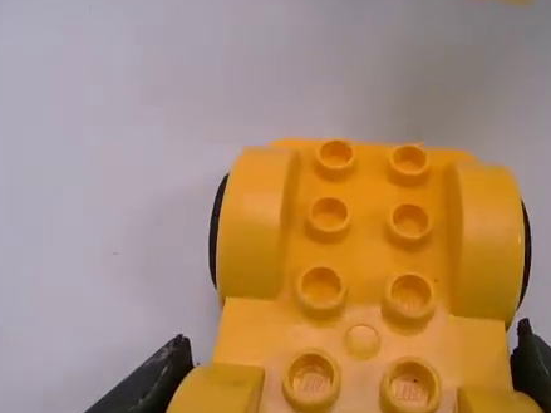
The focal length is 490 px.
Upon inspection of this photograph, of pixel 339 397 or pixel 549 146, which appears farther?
pixel 549 146

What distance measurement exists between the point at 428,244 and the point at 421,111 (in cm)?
6.7

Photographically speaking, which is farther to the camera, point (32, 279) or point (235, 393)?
point (32, 279)

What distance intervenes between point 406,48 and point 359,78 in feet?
0.075

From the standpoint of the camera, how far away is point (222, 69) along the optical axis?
0.530 ft

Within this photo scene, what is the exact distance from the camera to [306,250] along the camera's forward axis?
93mm

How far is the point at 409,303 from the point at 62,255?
0.085 metres

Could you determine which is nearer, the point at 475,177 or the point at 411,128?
the point at 475,177

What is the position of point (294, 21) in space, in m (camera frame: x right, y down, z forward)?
(0.007, -0.066, 0.175)

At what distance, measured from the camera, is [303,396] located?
0.253 feet

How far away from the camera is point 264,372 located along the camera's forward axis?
8.1 centimetres

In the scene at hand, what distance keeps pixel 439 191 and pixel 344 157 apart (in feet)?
0.069

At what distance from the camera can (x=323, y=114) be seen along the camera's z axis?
0.146 m

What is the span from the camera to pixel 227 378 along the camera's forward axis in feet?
0.261

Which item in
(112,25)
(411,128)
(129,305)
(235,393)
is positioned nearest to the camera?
(235,393)

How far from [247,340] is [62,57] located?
0.429 feet

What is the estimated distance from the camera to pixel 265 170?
0.307 feet

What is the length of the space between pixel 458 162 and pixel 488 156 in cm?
4.5

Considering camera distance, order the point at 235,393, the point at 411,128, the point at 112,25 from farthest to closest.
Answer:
the point at 112,25, the point at 411,128, the point at 235,393

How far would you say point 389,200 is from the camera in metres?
0.097

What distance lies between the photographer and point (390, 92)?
150 mm

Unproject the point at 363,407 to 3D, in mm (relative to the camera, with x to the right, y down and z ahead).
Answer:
(14, 32, 77)

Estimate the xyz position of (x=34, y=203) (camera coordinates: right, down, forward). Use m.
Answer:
(-0.062, -0.001, 0.135)
